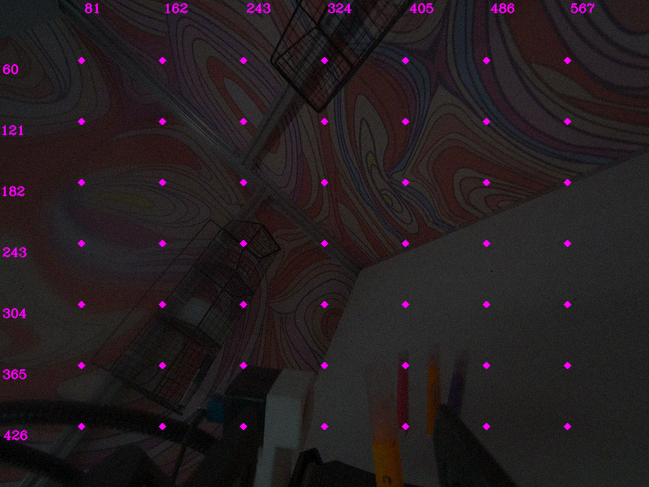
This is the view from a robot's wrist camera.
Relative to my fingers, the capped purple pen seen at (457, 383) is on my right.
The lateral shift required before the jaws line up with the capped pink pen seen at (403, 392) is 0.11 metres right.
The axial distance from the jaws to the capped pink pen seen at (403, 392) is 0.27 metres.
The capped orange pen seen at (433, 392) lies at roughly 0.43 metres from the camera.
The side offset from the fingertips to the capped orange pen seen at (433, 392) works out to 0.14 metres right.
